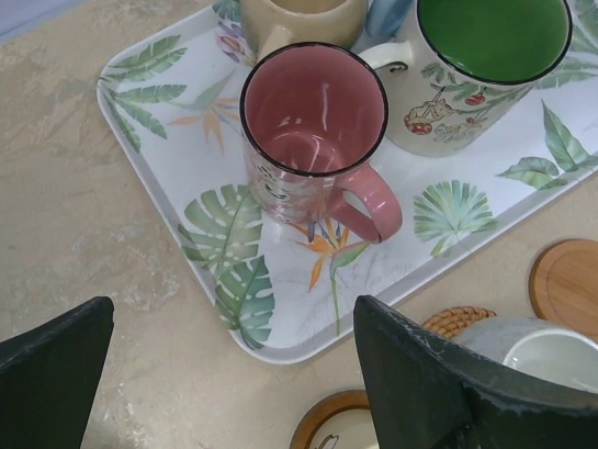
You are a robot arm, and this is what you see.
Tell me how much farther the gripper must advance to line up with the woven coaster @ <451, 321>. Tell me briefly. Still 9.5 centimeters.
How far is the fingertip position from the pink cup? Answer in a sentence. I'd put it at 18.6 centimeters.
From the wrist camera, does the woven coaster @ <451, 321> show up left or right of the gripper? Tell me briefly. Should be right.
